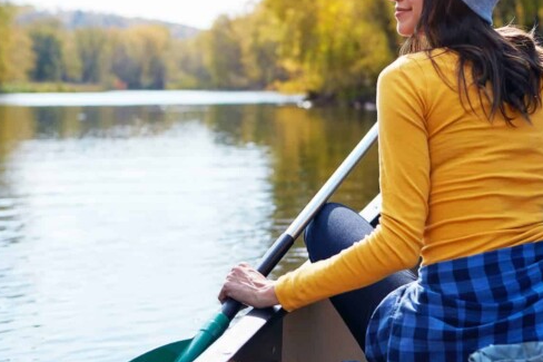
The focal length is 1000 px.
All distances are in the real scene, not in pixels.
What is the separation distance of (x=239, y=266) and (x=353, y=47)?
3182cm

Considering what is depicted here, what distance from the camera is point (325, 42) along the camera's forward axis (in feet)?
108

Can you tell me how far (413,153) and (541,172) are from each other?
30 centimetres

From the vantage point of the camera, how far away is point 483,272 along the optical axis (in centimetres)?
207

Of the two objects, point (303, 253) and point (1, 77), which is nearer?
point (303, 253)

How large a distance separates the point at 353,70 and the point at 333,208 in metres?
32.1

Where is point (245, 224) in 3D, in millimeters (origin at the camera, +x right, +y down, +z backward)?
(-205, 341, -7855)

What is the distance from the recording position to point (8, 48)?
5797cm

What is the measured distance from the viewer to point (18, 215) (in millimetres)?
8522

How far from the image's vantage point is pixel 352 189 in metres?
9.91

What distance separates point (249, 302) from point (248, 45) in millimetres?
64177

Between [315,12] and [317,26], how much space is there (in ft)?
2.71

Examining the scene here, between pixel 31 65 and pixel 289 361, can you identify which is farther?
pixel 31 65

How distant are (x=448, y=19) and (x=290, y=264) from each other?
4.21 meters

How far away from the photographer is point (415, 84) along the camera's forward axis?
80.3 inches

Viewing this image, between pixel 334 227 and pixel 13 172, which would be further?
pixel 13 172

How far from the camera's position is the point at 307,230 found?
9.72 feet

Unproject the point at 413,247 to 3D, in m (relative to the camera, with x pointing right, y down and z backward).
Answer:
(0.30, 0.14, -2.12)

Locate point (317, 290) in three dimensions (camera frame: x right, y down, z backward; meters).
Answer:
(0.11, 0.25, -2.32)

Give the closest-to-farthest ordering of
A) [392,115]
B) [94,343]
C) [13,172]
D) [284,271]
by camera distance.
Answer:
[392,115] < [94,343] < [284,271] < [13,172]

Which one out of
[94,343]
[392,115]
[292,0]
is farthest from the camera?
[292,0]

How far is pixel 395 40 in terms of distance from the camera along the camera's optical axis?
28.6 meters

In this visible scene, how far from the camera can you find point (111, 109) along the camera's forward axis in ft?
117
